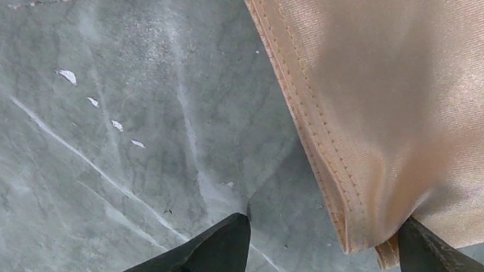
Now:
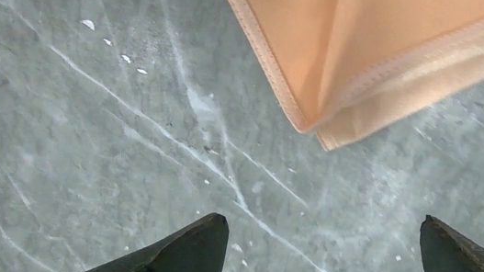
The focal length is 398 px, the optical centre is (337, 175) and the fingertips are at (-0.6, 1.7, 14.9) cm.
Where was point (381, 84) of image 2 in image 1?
[459, 203]
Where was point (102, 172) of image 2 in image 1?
[72, 254]
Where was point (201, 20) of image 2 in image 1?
[229, 90]
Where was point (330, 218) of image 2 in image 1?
out of view
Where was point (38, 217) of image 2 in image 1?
out of view
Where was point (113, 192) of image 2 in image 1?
out of view
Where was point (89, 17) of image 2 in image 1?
[70, 67]
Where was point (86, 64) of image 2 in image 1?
[61, 126]
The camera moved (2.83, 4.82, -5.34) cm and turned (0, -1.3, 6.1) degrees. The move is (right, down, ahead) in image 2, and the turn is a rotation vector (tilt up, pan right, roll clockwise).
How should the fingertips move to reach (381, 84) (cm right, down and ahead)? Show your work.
In image 1: (459, 203)
Lens distortion: small
Without the rotation = (459, 203) rotated by (0, 1.3, -6.1) degrees = (471, 190)
Parallax in y = 190 − 84 = 106 px
Pixels from centre = 190 − 175 = 15 px
Depth = (focal length × move down − pixels from centre × move ahead) ÷ parallax = (398 × 4.82 − 15 × (-5.34)) ÷ 106 = (1918.36 − (-80.1)) ÷ 106 = 1998.46 ÷ 106 = 18.9 cm
Right of the camera = (x − centre x) × depth ÷ focal length = (381 − 337) × 18.9 ÷ 398 = 2.1 cm
Down from the camera = (y − centre y) × depth ÷ focal length = (84 − 175) × 18.9 ÷ 398 = -4.3 cm
Offset = (right, down, depth) − fingertips = (2.1, -4.3, 18.9) − (-0.6, 1.7, 14.9) = (2.7, -6.0, 4.0) cm
Between the fingers? no
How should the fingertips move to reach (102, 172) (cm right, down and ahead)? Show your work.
In image 1: (72, 254)
Lens distortion: small
Without the rotation = (72, 254) rotated by (0, 1.3, -6.1) degrees = (95, 280)
Parallax in y = 280 − 172 = 108 px
Pixels from centre = 280 − 175 = 105 px
Depth = (focal length × move down − pixels from centre × move ahead) ÷ parallax = (398 × 4.82 − 105 × (-5.34)) ÷ 108 = (1918.36 − (-560.7)) ÷ 108 = 2479.06 ÷ 108 = 23.0 cm
Right of the camera ≈ -13.8 cm
Down from the camera ≈ -0.2 cm
Offset = (right, down, depth) − fingertips = (-13.8, -0.2, 23.0) − (-0.6, 1.7, 14.9) = (-13.2, -1.9, 8.1) cm
Between the fingers? no
